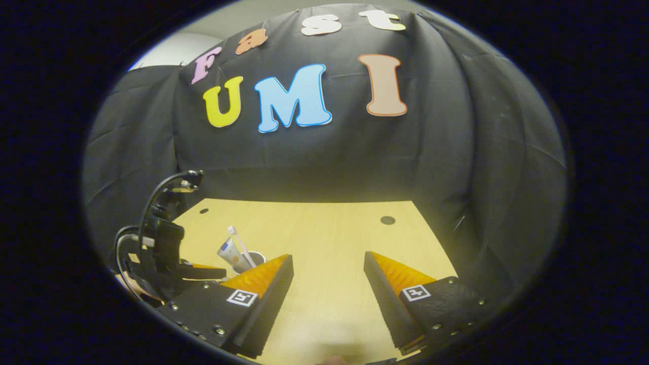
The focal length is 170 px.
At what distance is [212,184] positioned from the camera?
863 millimetres

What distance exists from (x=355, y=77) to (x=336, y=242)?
2.152 feet

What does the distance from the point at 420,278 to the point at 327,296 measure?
292mm

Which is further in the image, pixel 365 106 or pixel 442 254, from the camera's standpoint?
pixel 365 106

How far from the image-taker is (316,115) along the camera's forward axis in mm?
572

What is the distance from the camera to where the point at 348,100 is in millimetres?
512

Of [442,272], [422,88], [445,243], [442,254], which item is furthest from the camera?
[445,243]

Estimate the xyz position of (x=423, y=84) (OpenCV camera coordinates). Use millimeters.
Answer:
(368, -435, 405)

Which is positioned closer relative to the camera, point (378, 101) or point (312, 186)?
point (378, 101)

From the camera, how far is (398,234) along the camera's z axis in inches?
17.74

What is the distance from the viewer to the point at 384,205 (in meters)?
0.622

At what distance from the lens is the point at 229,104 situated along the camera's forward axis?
64.8cm

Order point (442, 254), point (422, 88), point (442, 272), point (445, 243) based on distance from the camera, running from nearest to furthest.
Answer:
point (442, 272) < point (442, 254) < point (422, 88) < point (445, 243)

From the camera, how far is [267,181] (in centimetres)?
76.8

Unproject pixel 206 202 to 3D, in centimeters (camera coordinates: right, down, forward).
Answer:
(-67.9, 9.7, 75.3)

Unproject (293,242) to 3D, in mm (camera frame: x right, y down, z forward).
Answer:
(-98, 197, 478)

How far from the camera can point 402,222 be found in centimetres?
50.3

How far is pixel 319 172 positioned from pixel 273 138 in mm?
275

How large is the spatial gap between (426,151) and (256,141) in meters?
0.742

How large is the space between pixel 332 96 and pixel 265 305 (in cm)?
65.0

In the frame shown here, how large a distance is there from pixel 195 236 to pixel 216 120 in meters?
0.694

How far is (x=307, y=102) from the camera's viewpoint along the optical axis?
0.557 metres

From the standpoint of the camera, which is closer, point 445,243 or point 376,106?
point 376,106
